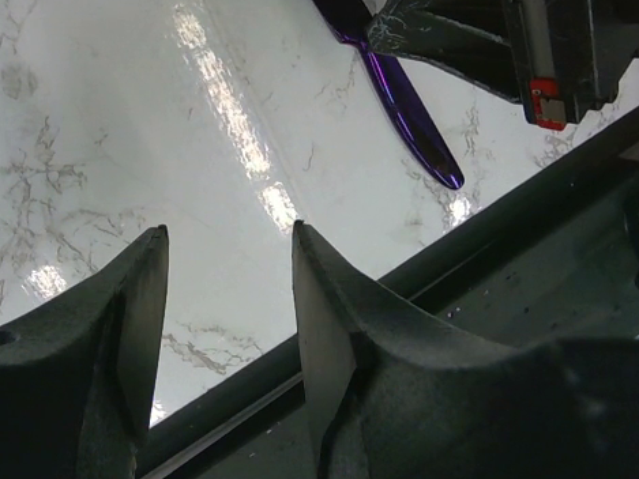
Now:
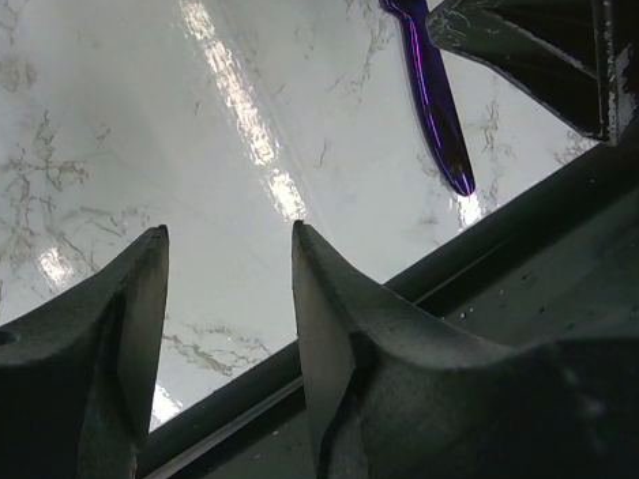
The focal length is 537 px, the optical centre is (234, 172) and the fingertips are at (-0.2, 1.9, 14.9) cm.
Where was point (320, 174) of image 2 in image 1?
[309, 177]
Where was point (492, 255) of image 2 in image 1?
[477, 256]
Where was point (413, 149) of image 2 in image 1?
[397, 153]
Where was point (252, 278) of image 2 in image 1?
[244, 278]
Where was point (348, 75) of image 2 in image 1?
[333, 82]
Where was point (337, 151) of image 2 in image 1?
[324, 155]
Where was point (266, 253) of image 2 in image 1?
[257, 254]
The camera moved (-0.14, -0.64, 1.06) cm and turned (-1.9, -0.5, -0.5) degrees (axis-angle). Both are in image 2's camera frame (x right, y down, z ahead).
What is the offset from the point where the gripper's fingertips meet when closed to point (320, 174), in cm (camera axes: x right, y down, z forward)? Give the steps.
Match in image 1: (309, 177)
Lens distortion: small
Without the rotation = (309, 177) rotated by (1.9, 0.5, 0.5) degrees = (314, 160)
Shift in y = 160 - 174 = -14 px
Pixels from centre = 160 - 172 = -12 px
Depth = (focal length * move down - pixels from centre * move ahead) / shift = (537 * (-0.64) - (-12) * 1.06) / (-14) = (-343.68 - (-12.72)) / (-14) = -330.96 / (-14) = 23.6 cm
Right of the camera = (x - centre x) * depth / focal length = (320 - 234) * 23.6 / 537 = 3.8 cm
Down from the camera = (y - centre y) * depth / focal length = (174 - 172) * 23.6 / 537 = 0.1 cm
Offset = (right, down, depth) - fingertips = (3.8, 0.1, 23.6) - (-0.2, 1.9, 14.9) = (4.0, -1.8, 8.7) cm
Between the fingers? no
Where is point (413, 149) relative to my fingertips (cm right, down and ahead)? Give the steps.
Match in image 1: (397, 153)
Lens distortion: small
Without the rotation = (397, 153) rotated by (1.9, 0.5, 0.5) degrees = (403, 137)
Shift in y = 137 - 149 = -12 px
Pixels from centre = 137 - 172 = -35 px
Depth = (focal length * move down - pixels from centre * move ahead) / shift = (537 * (-0.64) - (-35) * 1.06) / (-12) = (-343.68 - (-37.1)) / (-12) = -306.58 / (-12) = 25.5 cm
Right of the camera = (x - centre x) * depth / focal length = (413 - 234) * 25.5 / 537 = 8.5 cm
Down from the camera = (y - centre y) * depth / focal length = (149 - 172) * 25.5 / 537 = -1.1 cm
Offset = (right, down, depth) - fingertips = (8.5, -1.1, 25.5) - (-0.2, 1.9, 14.9) = (8.7, -3.0, 10.6) cm
Between the fingers? no
